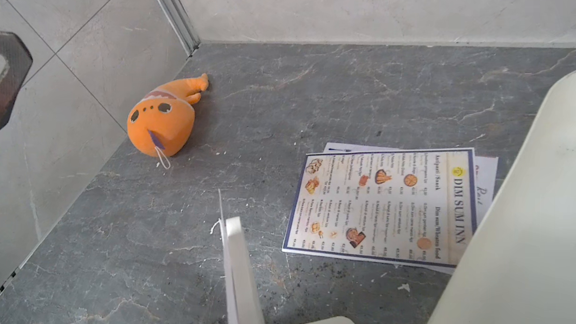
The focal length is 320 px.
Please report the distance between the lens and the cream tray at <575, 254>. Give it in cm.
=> 28.1 cm
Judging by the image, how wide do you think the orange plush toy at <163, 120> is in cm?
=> 9.3 cm
